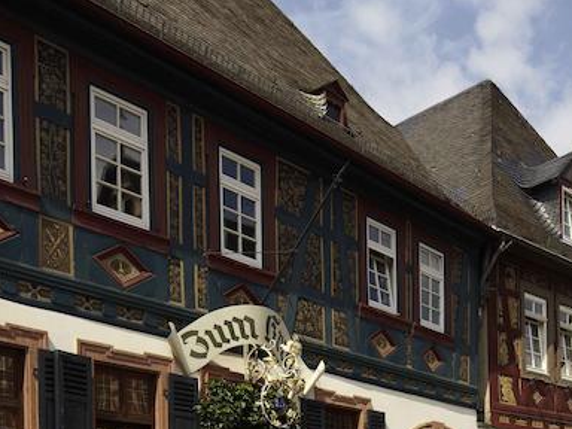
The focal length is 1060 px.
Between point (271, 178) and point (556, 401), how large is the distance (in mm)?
10012

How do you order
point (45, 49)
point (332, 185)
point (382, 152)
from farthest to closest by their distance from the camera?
point (382, 152) > point (332, 185) > point (45, 49)

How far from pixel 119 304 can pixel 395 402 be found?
6.66 m

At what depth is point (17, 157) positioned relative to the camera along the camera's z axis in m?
11.9

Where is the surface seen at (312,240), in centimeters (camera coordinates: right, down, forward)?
(42, 40, 1646)

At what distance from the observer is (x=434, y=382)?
19.0 m

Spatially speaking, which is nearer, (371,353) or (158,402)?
(158,402)

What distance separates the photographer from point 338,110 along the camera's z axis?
18.4m

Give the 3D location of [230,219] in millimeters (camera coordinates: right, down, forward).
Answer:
(-763, 75, 14968)

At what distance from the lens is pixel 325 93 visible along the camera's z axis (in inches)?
710

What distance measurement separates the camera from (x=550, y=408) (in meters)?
22.2

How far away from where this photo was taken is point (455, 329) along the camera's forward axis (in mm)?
19848

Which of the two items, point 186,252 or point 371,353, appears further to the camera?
point 371,353

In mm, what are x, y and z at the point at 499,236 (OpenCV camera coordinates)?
(4188, 424, 20523)

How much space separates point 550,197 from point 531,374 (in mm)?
4677

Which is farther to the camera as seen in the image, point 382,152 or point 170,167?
point 382,152

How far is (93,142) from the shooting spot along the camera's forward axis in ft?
42.3

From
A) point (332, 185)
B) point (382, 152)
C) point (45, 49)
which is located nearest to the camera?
point (45, 49)

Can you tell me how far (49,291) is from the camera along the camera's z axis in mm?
12026

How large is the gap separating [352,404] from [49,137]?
695cm

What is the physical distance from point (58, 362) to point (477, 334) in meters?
10.6

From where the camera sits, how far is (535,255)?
21.9 meters

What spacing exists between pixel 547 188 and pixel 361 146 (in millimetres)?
7941
